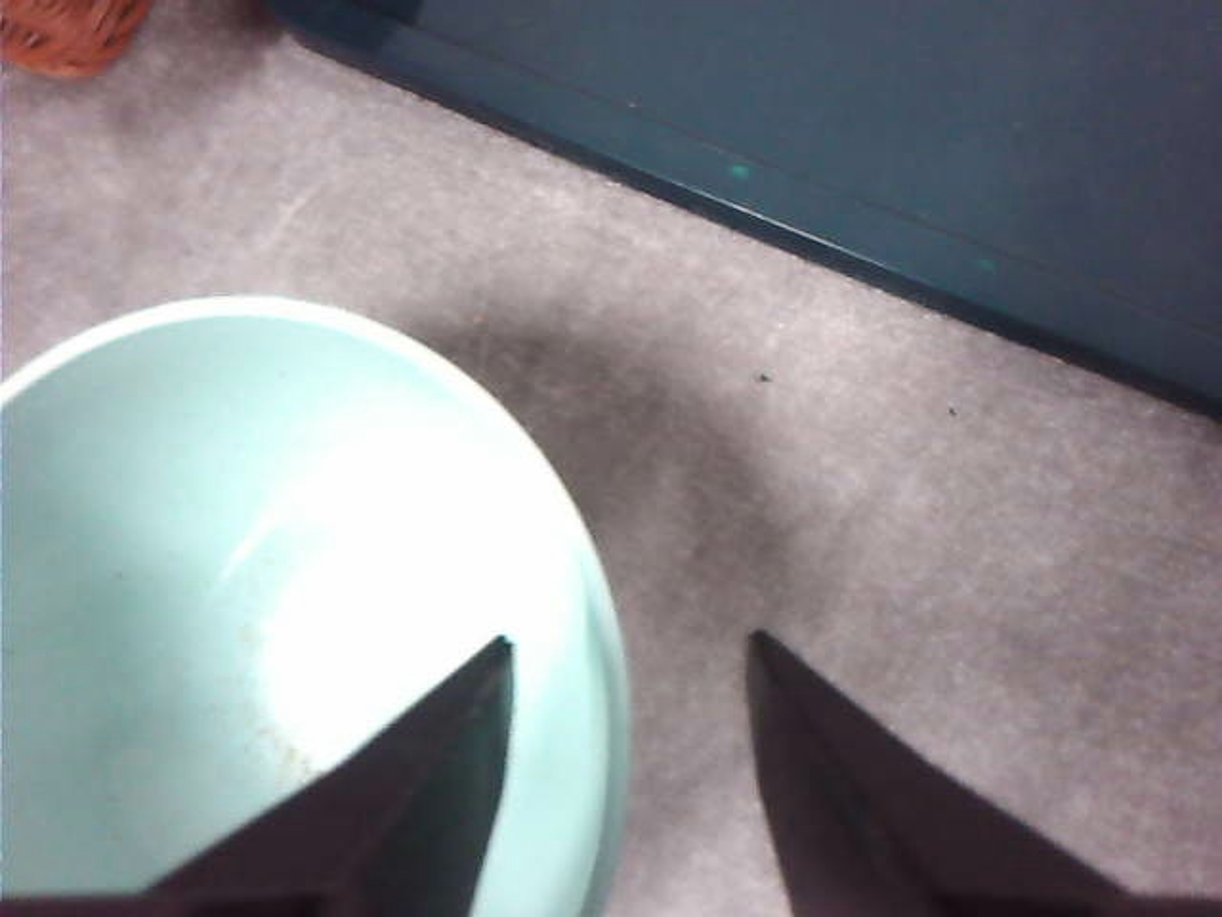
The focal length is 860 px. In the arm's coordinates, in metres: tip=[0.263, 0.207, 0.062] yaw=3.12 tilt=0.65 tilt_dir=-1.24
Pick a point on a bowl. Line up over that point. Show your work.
Bowl: at (277, 516)
Where the gripper would land: (633, 662)
Offset right in the image ~ -0.074 m
Offset up in the image ~ 0.026 m
Image right, in the arm's axes = (cos(yaw), sin(yaw)) = (cos(3.12), sin(3.12)) = (-1.000, 0.022)
Image up, in the arm's axes = (-sin(yaw), cos(yaw)) = (-0.022, -1.000)
Move = offset right * image right + offset up * image up = -0.074 * (-1.000, 0.022) + 0.026 * (-0.022, -1.000) = (0.073, -0.028) m
Target = tip + move = (0.263, 0.207) + (0.073, -0.028) = (0.336, 0.179) m
Length of the move = sqrt(0.073**2 + (-0.028)**2) = 0.078 m
Lined up before moving (within 0.02 m)? 0.078 >= 0.02, so no
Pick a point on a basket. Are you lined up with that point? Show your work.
Basket: at (52, 37)
Where the gripper would land: (633, 662)
Offset right in the image ~ -0.130 m
Offset up in the image ~ 0.129 m
Image right, in the arm's axes = (cos(yaw), sin(yaw)) = (cos(3.12), sin(3.12)) = (-1.000, 0.022)
Image up, in the arm's axes = (-sin(yaw), cos(yaw)) = (-0.022, -1.000)
Move = offset right * image right + offset up * image up = -0.130 * (-1.000, 0.022) + 0.129 * (-0.022, -1.000) = (0.127, -0.132) m
Target = tip + move = (0.263, 0.207) + (0.127, -0.132) = (0.390, 0.075) m
Length of the move = sqrt(0.127**2 + (-0.132)**2) = 0.183 m
Lined up (within 0.02 m)? 0.183 >= 0.02, so no
